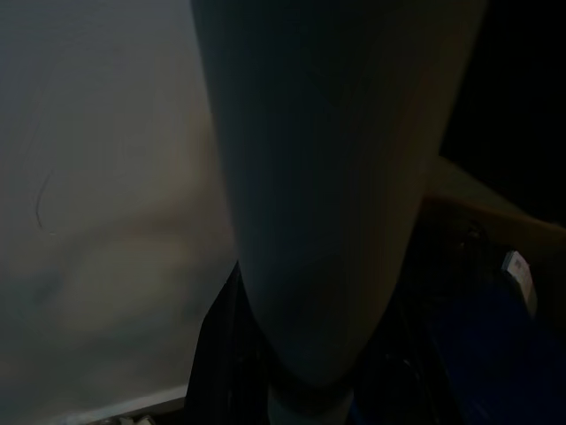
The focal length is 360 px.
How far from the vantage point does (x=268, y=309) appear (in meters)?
0.06

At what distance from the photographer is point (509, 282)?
2.158 ft

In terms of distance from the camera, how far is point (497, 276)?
2.148 feet

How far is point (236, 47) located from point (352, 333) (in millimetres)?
52

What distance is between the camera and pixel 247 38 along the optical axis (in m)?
0.05

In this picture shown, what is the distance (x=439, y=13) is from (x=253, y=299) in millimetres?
53

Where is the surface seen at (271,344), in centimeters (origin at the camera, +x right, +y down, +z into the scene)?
(-0.3, 2.6, 6.9)

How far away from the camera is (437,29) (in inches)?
1.76

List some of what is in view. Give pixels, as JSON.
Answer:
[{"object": "dustpan", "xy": [487, 353]}]

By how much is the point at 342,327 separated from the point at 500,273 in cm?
71.5

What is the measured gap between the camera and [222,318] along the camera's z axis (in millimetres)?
69

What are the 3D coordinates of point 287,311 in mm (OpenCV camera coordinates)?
(0, 17, 62)

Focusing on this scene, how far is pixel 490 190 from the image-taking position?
938 mm

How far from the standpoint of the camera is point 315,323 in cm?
6.3

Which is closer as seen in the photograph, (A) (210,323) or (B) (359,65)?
(B) (359,65)

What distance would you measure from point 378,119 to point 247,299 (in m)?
0.04

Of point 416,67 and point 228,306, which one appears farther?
point 228,306
